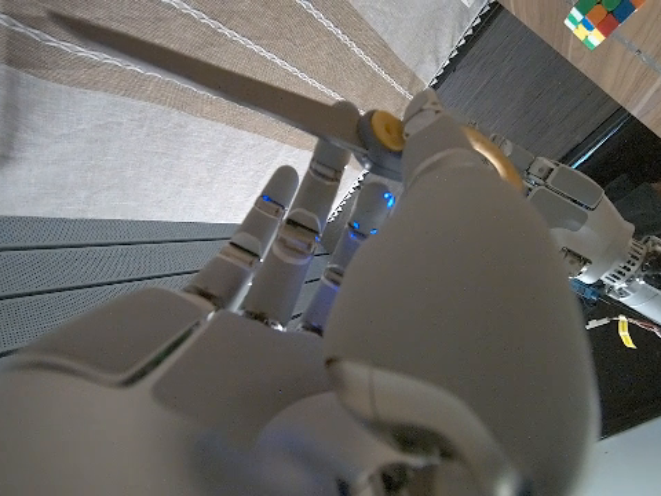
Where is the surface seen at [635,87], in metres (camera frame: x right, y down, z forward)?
(0.540, -0.262, 0.508)

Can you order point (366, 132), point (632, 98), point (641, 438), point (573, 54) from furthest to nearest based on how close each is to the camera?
1. point (641, 438)
2. point (573, 54)
3. point (632, 98)
4. point (366, 132)

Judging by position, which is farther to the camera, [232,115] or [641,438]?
[641,438]

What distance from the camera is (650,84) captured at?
469 mm

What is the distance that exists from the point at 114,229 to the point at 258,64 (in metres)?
1.303

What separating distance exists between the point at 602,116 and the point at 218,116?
5.730ft

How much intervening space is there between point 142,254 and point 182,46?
1254 mm

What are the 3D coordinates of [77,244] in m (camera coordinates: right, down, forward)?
(-1.078, -0.010, 1.409)

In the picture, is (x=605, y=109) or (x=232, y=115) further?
(x=605, y=109)

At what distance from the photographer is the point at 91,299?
4.225ft

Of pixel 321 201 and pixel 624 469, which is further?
pixel 624 469

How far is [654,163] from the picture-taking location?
1303mm

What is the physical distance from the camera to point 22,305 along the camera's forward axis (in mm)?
1157

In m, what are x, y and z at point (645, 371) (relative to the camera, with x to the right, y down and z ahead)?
(1.567, 0.567, 1.385)

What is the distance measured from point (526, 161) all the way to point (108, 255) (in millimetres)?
1664

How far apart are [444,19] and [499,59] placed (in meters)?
1.098

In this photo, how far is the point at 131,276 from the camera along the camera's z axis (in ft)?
4.756

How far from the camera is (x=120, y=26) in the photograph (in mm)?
477

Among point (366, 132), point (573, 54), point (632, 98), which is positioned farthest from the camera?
point (573, 54)

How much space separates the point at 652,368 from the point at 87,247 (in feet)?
8.839

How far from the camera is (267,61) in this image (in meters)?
0.640

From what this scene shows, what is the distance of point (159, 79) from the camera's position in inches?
21.91

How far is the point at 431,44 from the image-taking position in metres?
0.858
